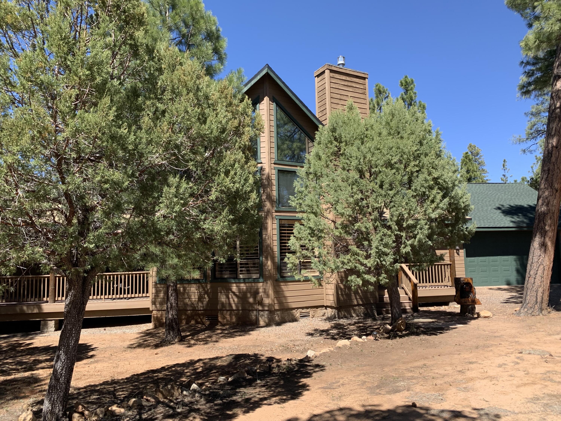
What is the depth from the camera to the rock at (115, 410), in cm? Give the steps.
Edge pixels: (106, 410), (124, 410)
Physical size parallel to the image plane ~ 21.1 cm
Size in pixels = 124 - 106 = 18 px
Focal length ~ 420 px
Depth = focal length * physical size / size in pixels = 420 * 21.1 / 18 = 492.3 cm
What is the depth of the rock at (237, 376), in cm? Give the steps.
Edge pixels: (228, 379), (246, 374)
Physical size parallel to the image plane ~ 29.4 cm
Size in pixels = sqrt((246 - 228)**2 + (379 - 374)**2) = 19 px
Depth = focal length * physical size / size in pixels = 420 * 29.4 / 19 = 649.9 cm
